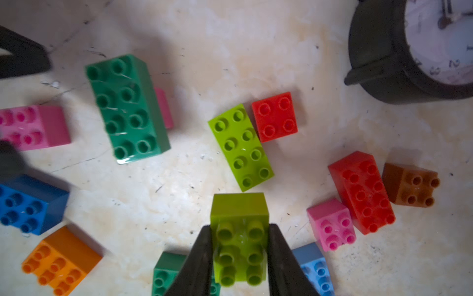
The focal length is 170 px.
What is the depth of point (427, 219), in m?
0.172
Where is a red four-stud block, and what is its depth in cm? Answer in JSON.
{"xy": [275, 116], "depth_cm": 13.4}
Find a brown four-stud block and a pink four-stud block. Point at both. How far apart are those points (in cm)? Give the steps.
Brown four-stud block: at (409, 184), depth: about 14.5 cm
Pink four-stud block: at (330, 222), depth: about 14.9 cm
Difference across the image: about 7.5 cm
Depth difference = 14.9 - 14.5 = 0.4 cm
Straight-line distance = sqrt(difference across the image^2 + depth difference^2) = sqrt(7.5^2 + 0.4^2) = 7.5 cm
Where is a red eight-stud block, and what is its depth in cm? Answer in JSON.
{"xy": [361, 192], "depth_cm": 14.4}
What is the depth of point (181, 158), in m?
0.156
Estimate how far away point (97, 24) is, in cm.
13.8
